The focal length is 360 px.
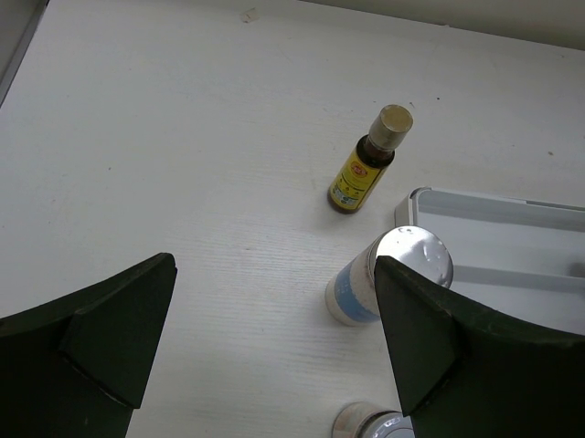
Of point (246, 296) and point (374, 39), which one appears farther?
point (374, 39)

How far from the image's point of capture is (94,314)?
0.089 m

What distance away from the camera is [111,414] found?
98 millimetres

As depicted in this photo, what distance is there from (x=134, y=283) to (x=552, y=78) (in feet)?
2.234

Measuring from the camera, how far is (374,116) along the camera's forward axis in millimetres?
477

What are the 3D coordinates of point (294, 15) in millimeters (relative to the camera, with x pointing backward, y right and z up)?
(-529, 14, 309)

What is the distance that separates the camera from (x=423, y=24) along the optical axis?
559mm

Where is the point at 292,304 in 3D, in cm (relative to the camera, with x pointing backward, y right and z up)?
(-37.1, 0.8, -8.5)

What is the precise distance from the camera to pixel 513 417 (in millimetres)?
62

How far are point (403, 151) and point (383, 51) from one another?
0.173 m

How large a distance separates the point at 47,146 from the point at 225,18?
29.5 centimetres

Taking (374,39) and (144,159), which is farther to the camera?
(374,39)

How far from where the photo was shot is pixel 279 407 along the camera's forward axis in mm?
334

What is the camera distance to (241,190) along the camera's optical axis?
1.350 feet

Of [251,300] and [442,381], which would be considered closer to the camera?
[442,381]

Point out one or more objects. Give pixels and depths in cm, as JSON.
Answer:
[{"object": "white bottle", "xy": [360, 281], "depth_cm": 27.2}]

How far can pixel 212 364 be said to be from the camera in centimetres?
34.0

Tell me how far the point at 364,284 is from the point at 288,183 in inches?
7.41
